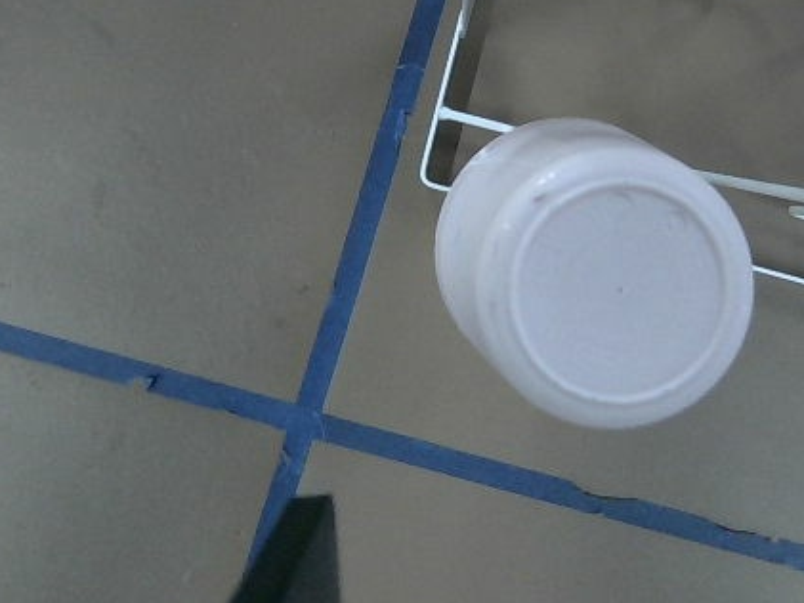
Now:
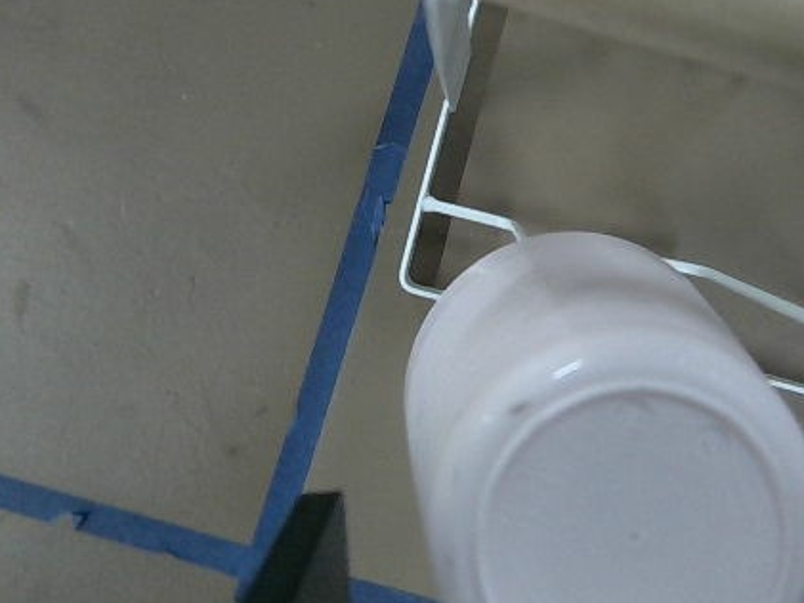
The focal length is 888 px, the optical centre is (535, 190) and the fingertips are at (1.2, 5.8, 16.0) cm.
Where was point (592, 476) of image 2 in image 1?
[591, 245]
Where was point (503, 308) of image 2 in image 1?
[521, 153]
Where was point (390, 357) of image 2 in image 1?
[411, 244]
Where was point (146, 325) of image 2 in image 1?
[205, 217]
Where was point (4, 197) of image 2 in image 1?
[82, 109]
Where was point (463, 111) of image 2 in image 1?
[470, 38]
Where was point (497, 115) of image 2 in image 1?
[500, 40]
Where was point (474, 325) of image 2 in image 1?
[500, 168]
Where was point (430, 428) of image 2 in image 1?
[469, 236]
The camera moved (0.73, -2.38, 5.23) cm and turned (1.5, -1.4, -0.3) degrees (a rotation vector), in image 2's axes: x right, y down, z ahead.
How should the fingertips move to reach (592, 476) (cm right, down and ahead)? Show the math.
Match in image 1: (591, 245)
Lens distortion: small
With the camera's turn undone = (591, 245) rotated by (-1.5, 1.4, 0.3) degrees = (613, 269)
Disparity in y = 269 - 476 = -207 px
Pixels from centre = 269 - 190 = 79 px
Depth = (focal length * move down - pixels from centre * move ahead) / disparity = (888 * (-2.38) - 79 * 5.23) / (-207) = (-2113.44 - 413.17) / (-207) = -2526.61 / (-207) = 12.2 cm
Right of the camera = (x - centre x) * depth / focal length = (592 - 535) * 12.2 / 888 = 0.8 cm
Down from the camera = (y - centre y) * depth / focal length = (476 - 190) * 12.2 / 888 = 3.9 cm
From the fingertips = (right, down, depth) - fingertips = (0.8, 3.9, 12.2) - (1.2, 5.8, 16.0) = (-0.4, -1.9, -3.8) cm
Between the fingers? no
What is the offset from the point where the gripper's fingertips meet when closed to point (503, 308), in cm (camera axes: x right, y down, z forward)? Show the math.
Match in image 1: (521, 153)
Lens distortion: small
With the camera's turn undone = (521, 153) rotated by (-1.5, 1.4, 0.3) degrees = (543, 176)
Disparity in y = 176 - 308 = -132 px
Pixels from centre = 176 - 190 = -14 px
Depth = (focal length * move down - pixels from centre * move ahead) / disparity = (888 * (-2.38) - (-14) * 5.23) / (-132) = (-2113.44 - (-73.22)) / (-132) = -2040.22 / (-132) = 15.5 cm
Right of the camera = (x - centre x) * depth / focal length = (503 - 535) * 15.5 / 888 = -0.6 cm
Down from the camera = (y - centre y) * depth / focal length = (308 - 190) * 15.5 / 888 = 2.1 cm
From the fingertips = (right, down, depth) - fingertips = (-0.6, 2.1, 15.5) - (1.2, 5.8, 16.0) = (-1.8, -3.7, -0.5) cm
Between the fingers? no
